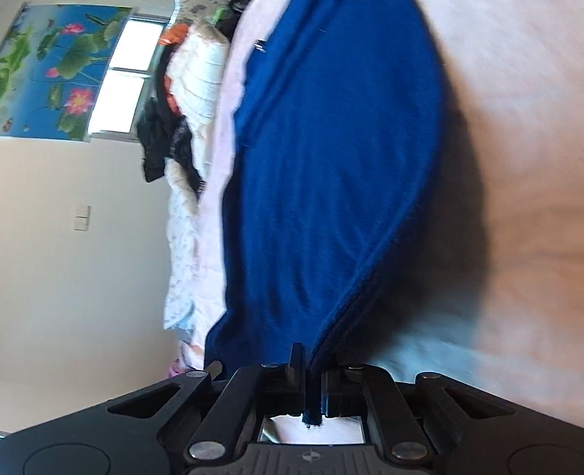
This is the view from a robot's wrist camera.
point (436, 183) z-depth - 6 inches
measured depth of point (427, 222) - 6 inches
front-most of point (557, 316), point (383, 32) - point (557, 316)
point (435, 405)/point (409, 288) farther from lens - point (409, 288)
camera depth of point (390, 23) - 8 inches
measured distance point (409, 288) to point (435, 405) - 4 inches
